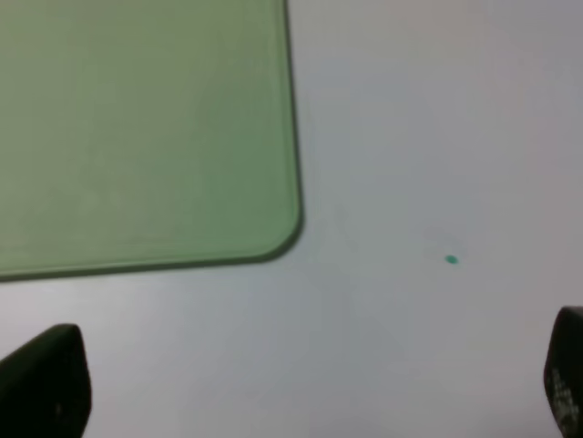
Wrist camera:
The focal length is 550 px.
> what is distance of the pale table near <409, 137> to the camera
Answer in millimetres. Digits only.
396
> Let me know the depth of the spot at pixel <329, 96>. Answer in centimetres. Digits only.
39.8
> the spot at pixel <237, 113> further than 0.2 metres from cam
Yep
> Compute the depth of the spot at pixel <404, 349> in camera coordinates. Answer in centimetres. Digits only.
36.1
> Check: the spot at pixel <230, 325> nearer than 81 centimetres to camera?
Yep
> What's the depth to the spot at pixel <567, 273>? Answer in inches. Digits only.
15.2
